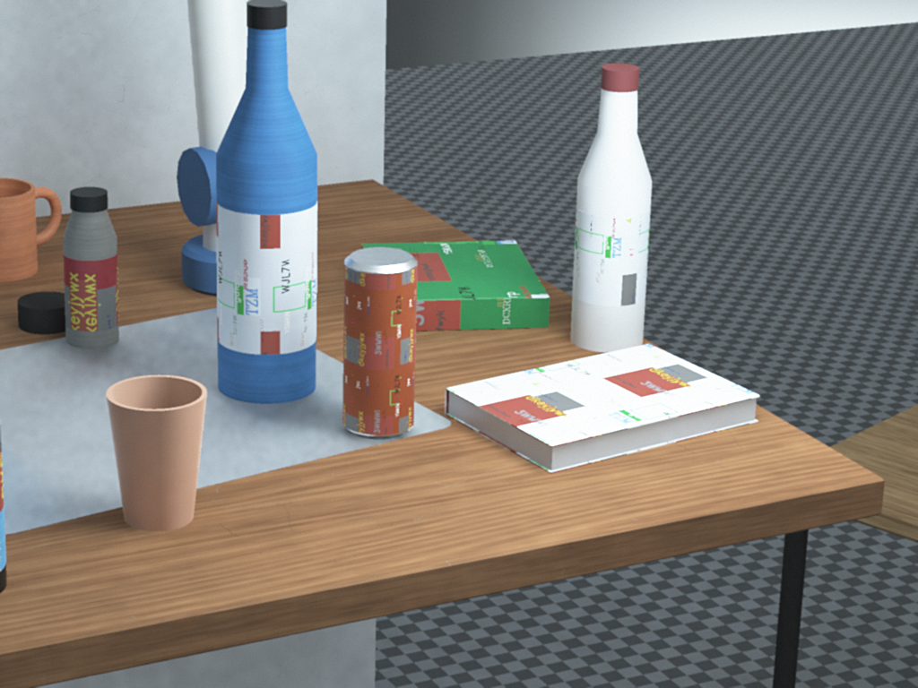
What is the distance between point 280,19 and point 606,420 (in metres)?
0.378

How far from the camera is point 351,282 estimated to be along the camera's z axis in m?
1.686

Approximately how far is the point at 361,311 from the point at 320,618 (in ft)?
0.919

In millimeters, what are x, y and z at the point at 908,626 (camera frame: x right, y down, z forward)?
(666, 419, 3468)

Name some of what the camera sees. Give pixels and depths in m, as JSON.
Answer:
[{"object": "bottle", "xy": [266, 228], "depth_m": 1.736}, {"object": "book", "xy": [600, 407], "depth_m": 1.737}]

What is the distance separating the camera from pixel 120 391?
5.133 feet

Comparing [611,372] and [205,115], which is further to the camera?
[205,115]

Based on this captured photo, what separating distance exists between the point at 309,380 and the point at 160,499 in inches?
10.83

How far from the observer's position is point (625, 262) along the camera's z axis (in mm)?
1889

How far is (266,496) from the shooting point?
1.618 metres

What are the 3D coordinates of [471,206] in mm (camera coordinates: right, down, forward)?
(28, -323, 5487)

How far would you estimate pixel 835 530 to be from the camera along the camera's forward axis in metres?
3.789

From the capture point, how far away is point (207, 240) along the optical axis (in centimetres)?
202.8

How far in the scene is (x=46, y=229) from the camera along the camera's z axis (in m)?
2.100

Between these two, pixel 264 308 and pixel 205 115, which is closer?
pixel 264 308

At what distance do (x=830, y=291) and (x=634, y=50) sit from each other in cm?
231.3

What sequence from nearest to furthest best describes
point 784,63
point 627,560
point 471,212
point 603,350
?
point 627,560 < point 603,350 < point 471,212 < point 784,63

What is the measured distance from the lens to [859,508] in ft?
5.502
